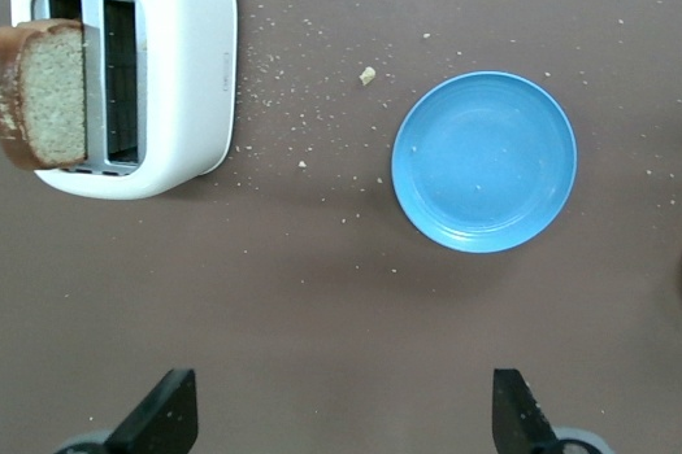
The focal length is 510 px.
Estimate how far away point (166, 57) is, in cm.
38.9
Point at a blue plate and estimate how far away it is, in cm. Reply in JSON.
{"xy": [485, 145], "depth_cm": 55.3}
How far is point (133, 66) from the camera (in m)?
0.41
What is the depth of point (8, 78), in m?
0.32
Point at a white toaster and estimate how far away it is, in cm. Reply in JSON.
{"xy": [153, 1], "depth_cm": 37.8}
